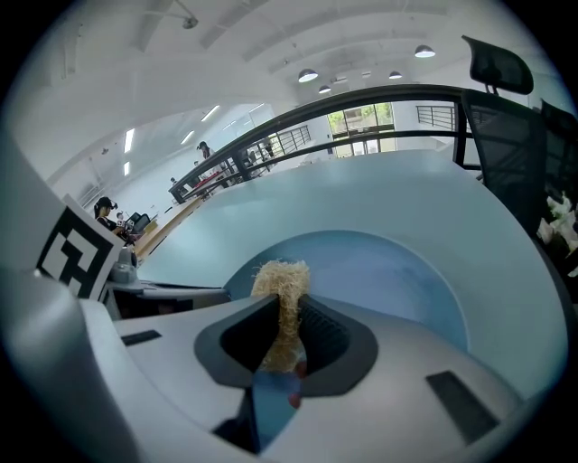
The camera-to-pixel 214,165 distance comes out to 105.6 centimetres.
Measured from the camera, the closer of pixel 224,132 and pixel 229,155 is pixel 229,155.
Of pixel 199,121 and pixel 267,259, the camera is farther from pixel 199,121.
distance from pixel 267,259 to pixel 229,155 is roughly 102.5 centimetres
